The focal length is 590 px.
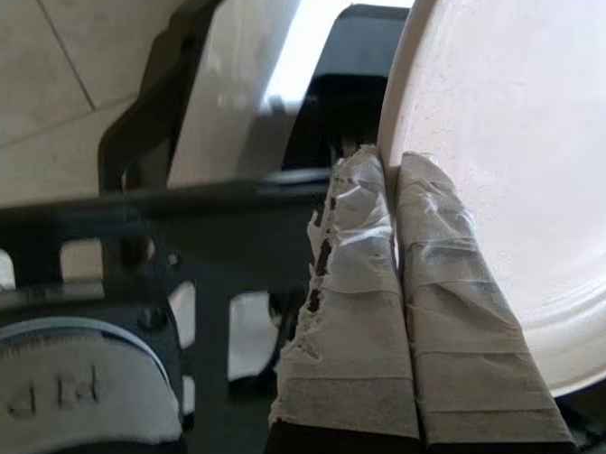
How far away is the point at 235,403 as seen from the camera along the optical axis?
28.5cm

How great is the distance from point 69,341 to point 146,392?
1.22 inches

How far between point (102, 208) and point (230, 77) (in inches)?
9.42

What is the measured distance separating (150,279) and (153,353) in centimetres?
3.0

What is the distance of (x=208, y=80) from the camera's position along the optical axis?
442 mm

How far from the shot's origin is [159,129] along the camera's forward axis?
474 millimetres

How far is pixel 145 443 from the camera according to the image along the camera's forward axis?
17.4cm

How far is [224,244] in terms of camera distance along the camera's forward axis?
250 mm

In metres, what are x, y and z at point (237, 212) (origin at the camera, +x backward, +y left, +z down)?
(-0.249, 0.026, -0.006)

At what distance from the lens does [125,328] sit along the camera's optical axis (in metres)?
0.22

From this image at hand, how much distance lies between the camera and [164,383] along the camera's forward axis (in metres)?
0.22

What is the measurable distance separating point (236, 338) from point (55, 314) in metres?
0.09

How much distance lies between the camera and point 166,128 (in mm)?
473

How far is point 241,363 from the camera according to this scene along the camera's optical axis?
282 millimetres

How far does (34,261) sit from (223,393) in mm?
106

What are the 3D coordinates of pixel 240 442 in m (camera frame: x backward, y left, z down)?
(-0.300, 0.030, 0.107)

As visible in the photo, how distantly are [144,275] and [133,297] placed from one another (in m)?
0.01

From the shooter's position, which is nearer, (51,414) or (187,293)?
(51,414)

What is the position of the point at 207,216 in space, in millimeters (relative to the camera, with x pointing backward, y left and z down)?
(-243, 38, -5)
